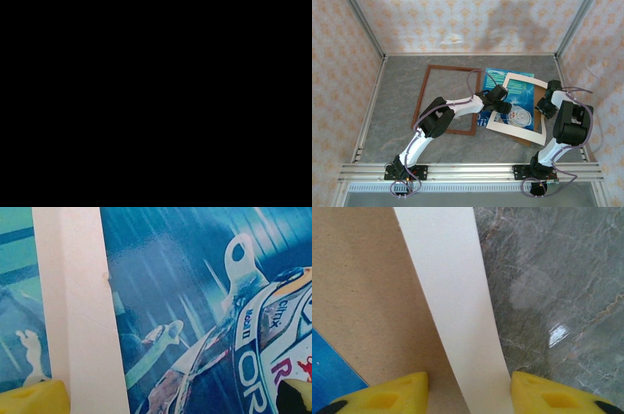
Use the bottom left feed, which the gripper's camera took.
Operator: To center the mat strip seen at x=75, y=268 on the gripper's axis, what sideways and vertical motion is required, in cm? No need to be exact. Just the number. Positive means left and down.
Robot: [+4, -4]
